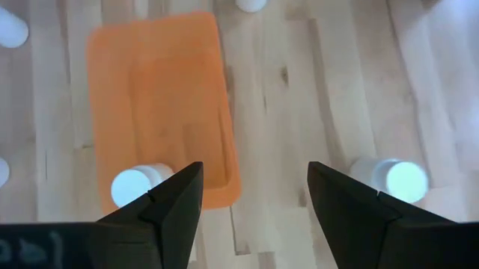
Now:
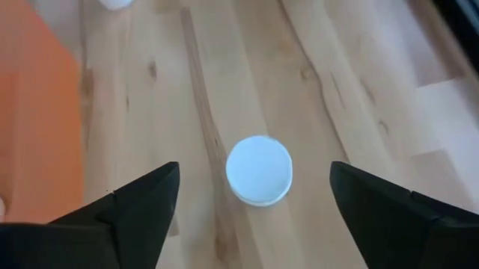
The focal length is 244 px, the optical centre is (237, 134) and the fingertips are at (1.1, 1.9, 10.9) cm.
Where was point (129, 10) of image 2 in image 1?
[260, 12]
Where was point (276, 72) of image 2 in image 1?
[384, 94]
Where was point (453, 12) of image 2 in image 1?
out of view
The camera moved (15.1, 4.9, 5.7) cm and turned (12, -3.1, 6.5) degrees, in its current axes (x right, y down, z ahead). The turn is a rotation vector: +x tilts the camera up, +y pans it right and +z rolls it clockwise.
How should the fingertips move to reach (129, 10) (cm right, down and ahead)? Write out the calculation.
In image 1: (260, 12)
Lens distortion: small
With the camera's turn undone = (260, 12) rotated by (-12, 3.1, -6.5) degrees = (261, 68)
Shift in x = 261 - 129 = 132 px
Pixels from centre = 261 - 237 = 24 px
Depth = (focal length * move right - pixels from centre * move ahead) / shift = (244 * 15.1 - 24 * 5.7) / 132 = (3684.4 - 136.8) / 132 = 3547.6 / 132 = 26.9 cm
Right of the camera ≈ -12.1 cm
Down from the camera ≈ -13.9 cm
Offset = (right, down, depth) - fingertips = (-12.1, -13.9, 26.9) - (1.1, 1.9, 10.9) = (-13.2, -15.8, 16.0) cm
Is that point where the fingertips would close? no
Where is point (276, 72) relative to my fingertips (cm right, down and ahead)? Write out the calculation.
In image 1: (384, 94)
Lens distortion: small
With the camera's turn undone = (384, 94) rotated by (-12, 3.1, -6.5) degrees = (397, 128)
Shift in x = 397 - 276 = 121 px
Pixels from centre = 397 - 237 = 160 px
Depth = (focal length * move right - pixels from centre * move ahead) / shift = (244 * 15.1 - 160 * 5.7) / 121 = (3684.4 - 912) / 121 = 2772.4 / 121 = 22.9 cm
Right of the camera = (x - centre x) * depth / focal length = (276 - 237) * 22.9 / 244 = 3.7 cm
Down from the camera = (y - centre y) * depth / focal length = (72 - 134) * 22.9 / 244 = -5.8 cm
Offset = (right, down, depth) - fingertips = (3.7, -5.8, 22.9) - (1.1, 1.9, 10.9) = (2.6, -7.7, 12.0) cm
Is that point where the fingertips would close? no
